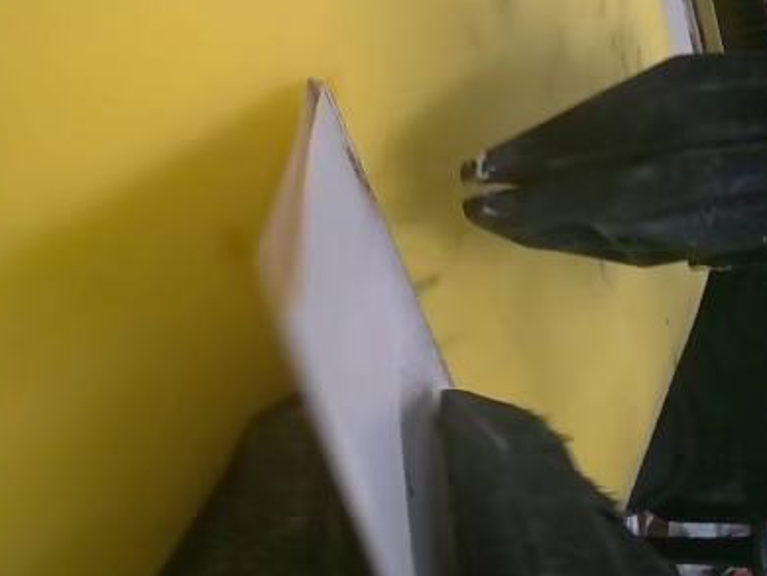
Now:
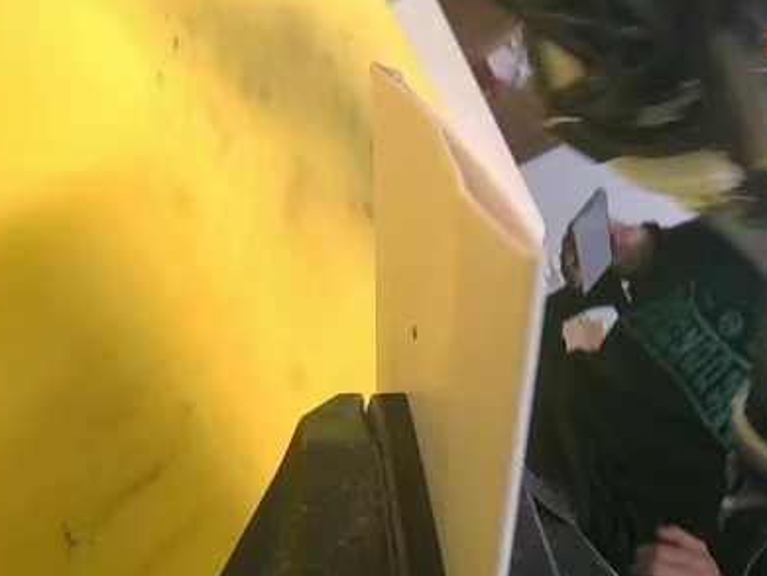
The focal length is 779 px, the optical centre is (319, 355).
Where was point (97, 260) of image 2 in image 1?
[396, 54]
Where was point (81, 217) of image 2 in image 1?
[388, 6]
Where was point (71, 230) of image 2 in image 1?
[380, 16]
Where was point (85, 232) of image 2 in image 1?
[390, 23]
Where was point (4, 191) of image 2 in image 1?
out of view
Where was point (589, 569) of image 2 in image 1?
on the gripper
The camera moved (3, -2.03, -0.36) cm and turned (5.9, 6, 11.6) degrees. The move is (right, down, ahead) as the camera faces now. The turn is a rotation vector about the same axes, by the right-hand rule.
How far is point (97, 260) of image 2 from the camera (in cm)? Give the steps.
Same point in image 1: (396, 54)
Lens distortion: small
With the camera's turn undone = (396, 54) rotated by (-5.9, -6, -11.6) degrees = (261, 142)
Parallax in x = 261 - 97 = 164 px
Pixels from centre = 261 - 319 = -58 px
Depth = (focal length × move right - pixels from centre × move ahead) / parallax = (779 × 3 - (-58) × (-0.36)) / 164 = (2337 - 20.88) / 164 = 2316.12 / 164 = 14.1 cm
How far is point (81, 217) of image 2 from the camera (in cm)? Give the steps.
Same point in image 1: (388, 6)
Lens distortion: small
With the camera's turn undone = (388, 6) rotated by (-5.9, -6, -11.6) degrees = (245, 99)
Parallax in x = 245 - 81 = 164 px
Pixels from centre = 245 - 319 = -74 px
Depth = (focal length × move right - pixels from centre × move ahead) / parallax = (779 × 3 - (-74) × (-0.36)) / 164 = (2337 - 26.64) / 164 = 2310.36 / 164 = 14.1 cm
